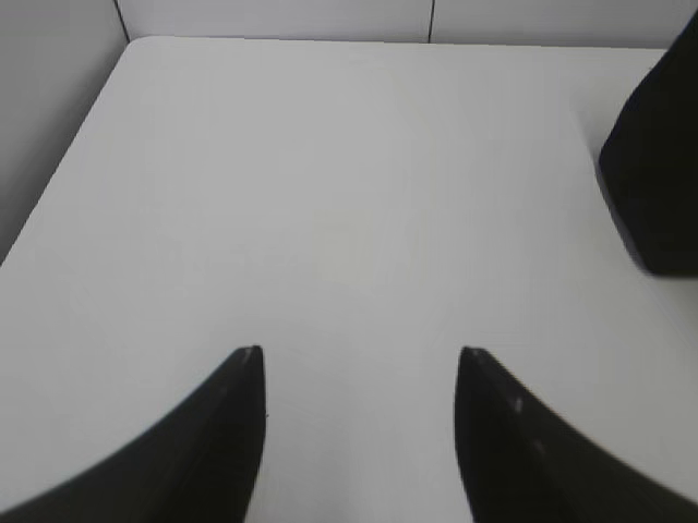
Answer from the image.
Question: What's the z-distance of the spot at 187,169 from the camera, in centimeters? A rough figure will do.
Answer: about 48 cm

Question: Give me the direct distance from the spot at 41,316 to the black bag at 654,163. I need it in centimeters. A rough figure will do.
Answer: about 46 cm

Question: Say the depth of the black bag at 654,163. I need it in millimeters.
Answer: about 410 mm

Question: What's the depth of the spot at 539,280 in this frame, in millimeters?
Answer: about 402 mm

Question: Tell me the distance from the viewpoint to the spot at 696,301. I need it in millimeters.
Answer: about 394 mm

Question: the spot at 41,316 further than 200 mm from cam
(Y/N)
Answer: Y

